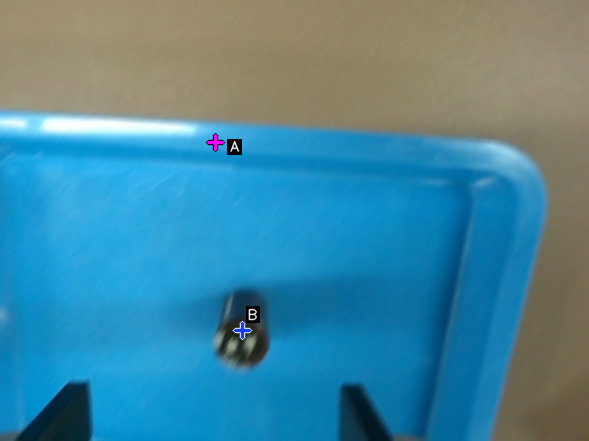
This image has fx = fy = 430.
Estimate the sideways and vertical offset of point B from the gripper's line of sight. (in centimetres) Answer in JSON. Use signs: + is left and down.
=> {"left_cm": -1.1, "down_cm": -1.2}
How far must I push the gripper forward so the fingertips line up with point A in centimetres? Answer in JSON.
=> {"answer_cm": 6.9}
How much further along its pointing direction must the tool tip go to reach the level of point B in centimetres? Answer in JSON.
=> {"answer_cm": 6.3}
